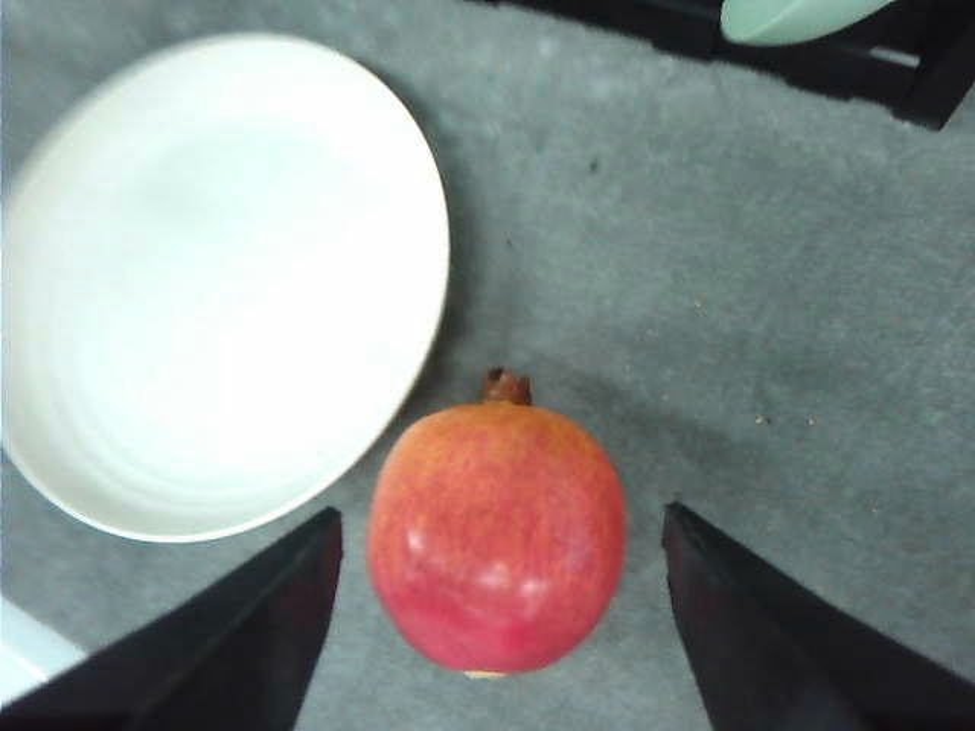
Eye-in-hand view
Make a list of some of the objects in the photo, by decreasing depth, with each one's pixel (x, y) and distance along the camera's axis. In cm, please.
white plate: [226, 271]; 29.0 cm
red pomegranate: [495, 538]; 17.2 cm

